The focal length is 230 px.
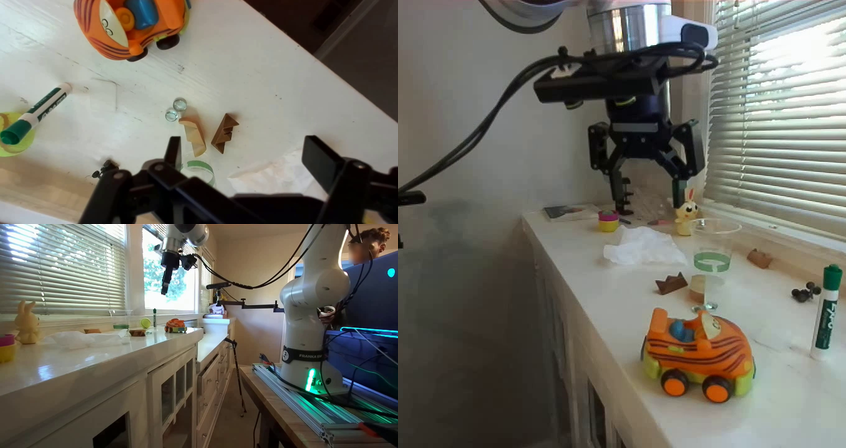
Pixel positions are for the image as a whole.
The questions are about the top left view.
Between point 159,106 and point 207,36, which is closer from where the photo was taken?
point 207,36

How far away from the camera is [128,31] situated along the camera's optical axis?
23.7 centimetres

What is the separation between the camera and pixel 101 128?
36.2 cm

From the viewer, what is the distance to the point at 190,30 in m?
0.285

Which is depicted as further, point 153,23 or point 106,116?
point 106,116

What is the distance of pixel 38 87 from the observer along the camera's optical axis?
323 millimetres

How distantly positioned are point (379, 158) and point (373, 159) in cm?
1.0

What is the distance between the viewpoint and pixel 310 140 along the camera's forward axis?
147 mm

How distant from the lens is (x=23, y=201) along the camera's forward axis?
35.7 centimetres

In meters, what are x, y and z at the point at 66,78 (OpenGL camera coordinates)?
(-0.186, 0.049, -0.317)

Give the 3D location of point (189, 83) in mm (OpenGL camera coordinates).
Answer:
(-16, 42, -324)

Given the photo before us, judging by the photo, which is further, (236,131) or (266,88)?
(236,131)

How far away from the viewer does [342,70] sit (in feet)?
3.780

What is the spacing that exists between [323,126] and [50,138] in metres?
0.441

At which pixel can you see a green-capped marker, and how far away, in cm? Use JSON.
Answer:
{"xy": [37, 112], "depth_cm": 25.8}

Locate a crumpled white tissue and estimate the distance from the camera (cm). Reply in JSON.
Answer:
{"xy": [273, 176], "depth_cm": 41.0}

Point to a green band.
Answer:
[200, 164]

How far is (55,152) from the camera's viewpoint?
38.7cm

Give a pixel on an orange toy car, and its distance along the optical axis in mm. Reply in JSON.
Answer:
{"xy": [136, 28], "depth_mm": 238}

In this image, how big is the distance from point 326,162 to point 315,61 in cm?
22.0

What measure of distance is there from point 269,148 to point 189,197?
32.7 centimetres
